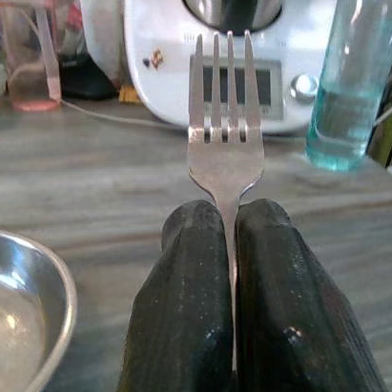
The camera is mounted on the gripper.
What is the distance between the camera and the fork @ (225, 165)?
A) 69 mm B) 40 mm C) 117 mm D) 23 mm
C)
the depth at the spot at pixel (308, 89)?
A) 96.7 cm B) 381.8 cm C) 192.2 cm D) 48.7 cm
D)
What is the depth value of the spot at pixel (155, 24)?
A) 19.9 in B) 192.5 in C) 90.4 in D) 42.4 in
A)
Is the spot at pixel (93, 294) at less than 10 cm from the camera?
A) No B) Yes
A)
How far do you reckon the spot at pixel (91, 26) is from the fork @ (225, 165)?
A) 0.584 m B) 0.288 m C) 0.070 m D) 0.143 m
A)
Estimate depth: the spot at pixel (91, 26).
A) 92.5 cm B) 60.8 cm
B)
